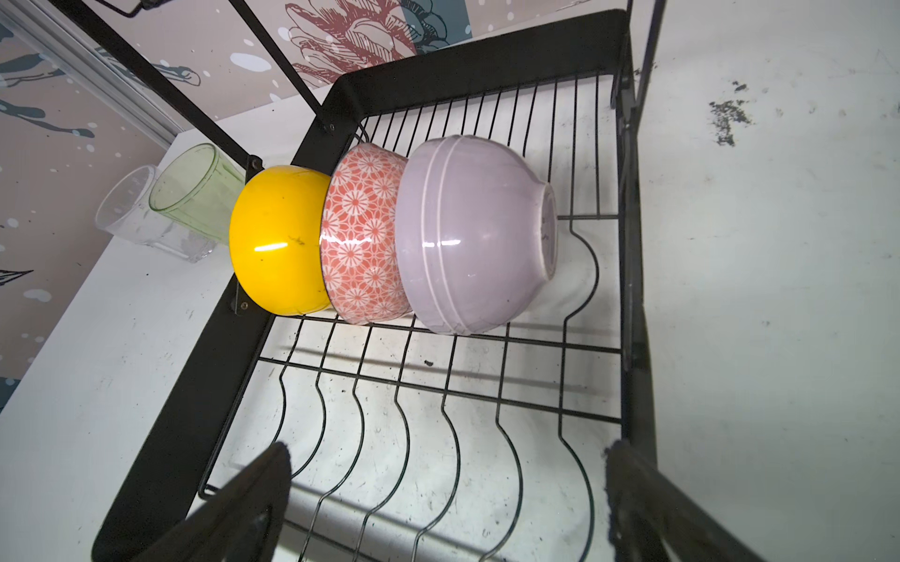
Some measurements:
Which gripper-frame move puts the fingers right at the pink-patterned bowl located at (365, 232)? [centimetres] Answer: 4.3 cm left; 3.0 cm up; 10.1 cm forward.
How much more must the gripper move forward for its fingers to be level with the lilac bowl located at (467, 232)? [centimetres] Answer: 7.9 cm.
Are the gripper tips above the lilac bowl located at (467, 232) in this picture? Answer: No.
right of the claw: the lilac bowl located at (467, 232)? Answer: Yes.
